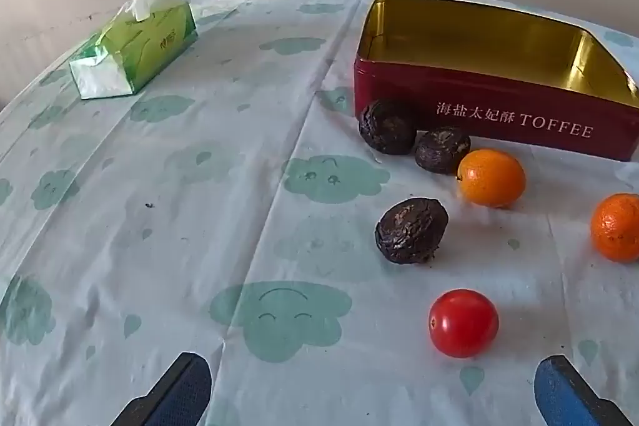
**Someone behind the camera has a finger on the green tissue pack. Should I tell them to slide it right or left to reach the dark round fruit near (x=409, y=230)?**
Right

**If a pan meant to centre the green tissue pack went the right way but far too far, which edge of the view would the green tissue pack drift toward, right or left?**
Right

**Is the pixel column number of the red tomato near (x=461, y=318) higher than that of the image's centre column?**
Yes

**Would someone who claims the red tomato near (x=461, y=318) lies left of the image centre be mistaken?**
Yes

